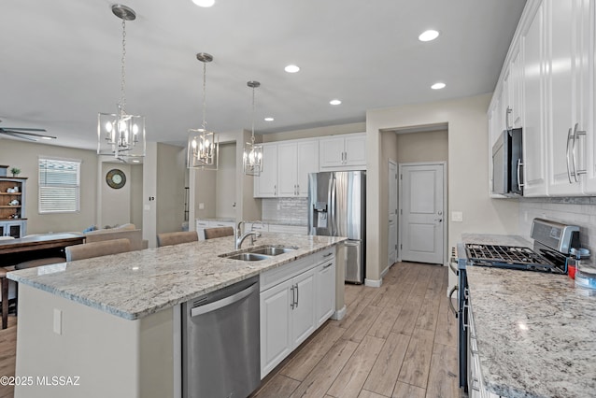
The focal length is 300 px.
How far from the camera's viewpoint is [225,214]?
22.3ft

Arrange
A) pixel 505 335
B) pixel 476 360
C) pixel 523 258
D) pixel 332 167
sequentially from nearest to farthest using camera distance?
pixel 505 335
pixel 476 360
pixel 523 258
pixel 332 167

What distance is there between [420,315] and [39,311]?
337 cm

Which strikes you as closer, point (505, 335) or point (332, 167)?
point (505, 335)

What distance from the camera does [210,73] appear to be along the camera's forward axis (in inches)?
127

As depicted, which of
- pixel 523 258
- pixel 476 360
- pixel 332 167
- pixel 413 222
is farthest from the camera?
pixel 413 222

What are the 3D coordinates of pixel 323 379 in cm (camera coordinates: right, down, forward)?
(19, 133, 220)

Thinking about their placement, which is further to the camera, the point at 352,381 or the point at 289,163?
the point at 289,163

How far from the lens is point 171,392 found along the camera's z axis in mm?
1385

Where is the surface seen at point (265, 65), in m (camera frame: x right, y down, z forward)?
(-0.33, -1.35, 3.04)

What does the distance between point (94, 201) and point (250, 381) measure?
28.5 feet

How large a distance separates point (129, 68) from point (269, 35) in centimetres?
166

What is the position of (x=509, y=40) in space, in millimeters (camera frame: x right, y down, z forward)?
(1760, -1317, 2489)

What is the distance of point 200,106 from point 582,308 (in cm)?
457

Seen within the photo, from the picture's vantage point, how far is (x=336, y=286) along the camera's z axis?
3.25 meters

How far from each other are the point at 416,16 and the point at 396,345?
2.72 meters

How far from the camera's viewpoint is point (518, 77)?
6.64 ft

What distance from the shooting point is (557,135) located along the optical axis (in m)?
1.29

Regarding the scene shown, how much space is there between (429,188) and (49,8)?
588 centimetres

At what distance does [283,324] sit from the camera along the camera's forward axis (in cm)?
225

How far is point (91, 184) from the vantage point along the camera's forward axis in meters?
8.43

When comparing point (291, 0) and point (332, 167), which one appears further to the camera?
point (332, 167)

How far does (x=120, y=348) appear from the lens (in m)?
1.27
